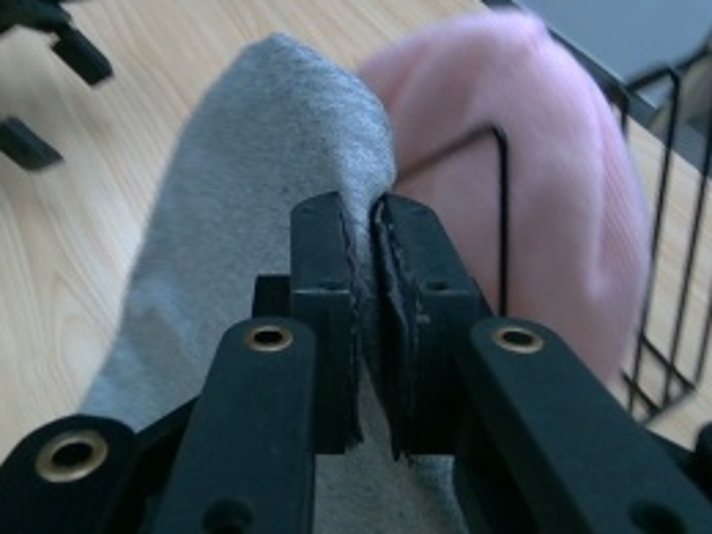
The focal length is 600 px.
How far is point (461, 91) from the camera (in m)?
0.202
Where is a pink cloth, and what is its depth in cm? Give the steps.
Position in the image: (480, 72)
Endpoints: (412, 37), (640, 310)
Size in the image = √((640 - 412)² + (310 - 37)²) = 356 px
Real size ≈ 12.3 cm
Distance from the camera = focal length · real size / size in the image = 600 · 12.3 / 356 = 20.7 cm
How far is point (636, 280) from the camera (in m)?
0.197
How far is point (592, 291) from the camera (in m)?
0.198
